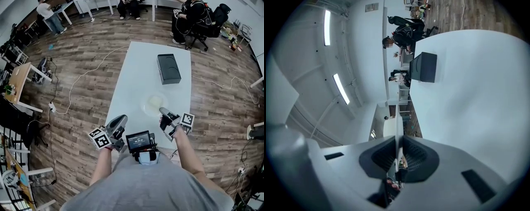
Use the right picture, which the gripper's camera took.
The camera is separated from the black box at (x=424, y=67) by 23.7 cm.
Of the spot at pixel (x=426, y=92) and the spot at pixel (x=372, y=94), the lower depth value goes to the spot at pixel (x=426, y=92).
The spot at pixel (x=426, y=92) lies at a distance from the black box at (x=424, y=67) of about 16.0 cm.
